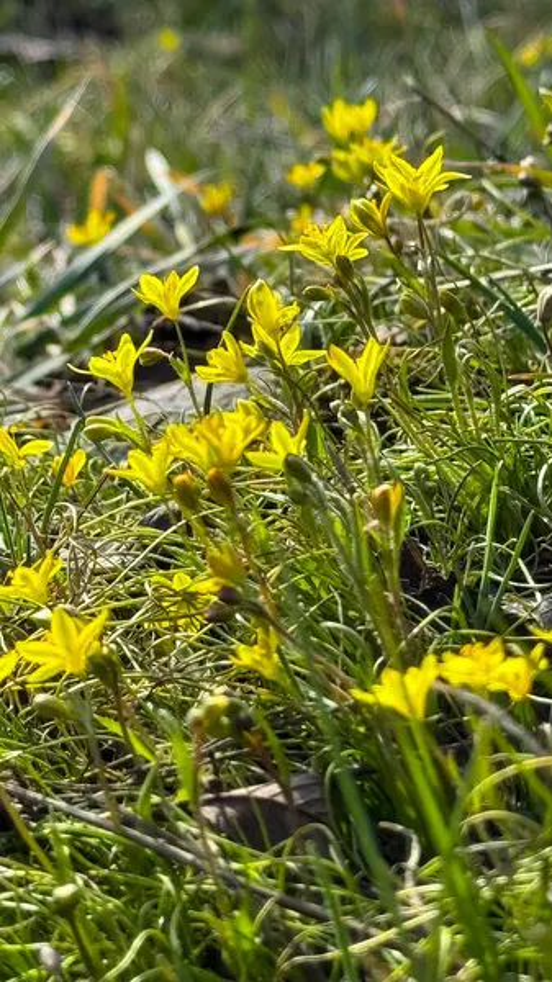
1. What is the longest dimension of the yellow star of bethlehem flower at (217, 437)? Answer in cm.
2.2 cm
